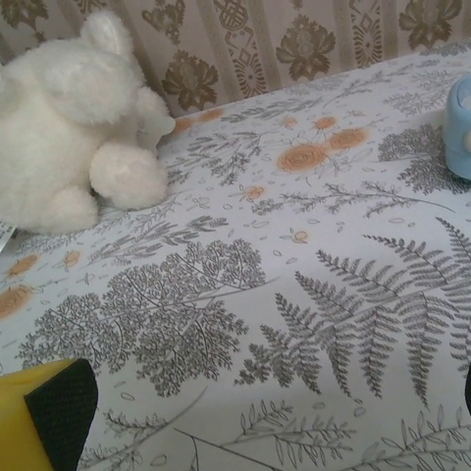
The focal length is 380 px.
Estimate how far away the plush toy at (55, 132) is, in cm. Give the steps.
Actual size ≈ 13.7 cm
Edges: (29, 51), (87, 228)
Apparent size = √((87 - 29)² + (228 - 51)²) = 186 px
Distance from the camera = focal length × actual size / apparent size = 380 × 13.7 / 186 = 28.0 cm
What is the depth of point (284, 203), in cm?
27.2
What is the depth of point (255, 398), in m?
0.171
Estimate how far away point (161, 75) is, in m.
0.451
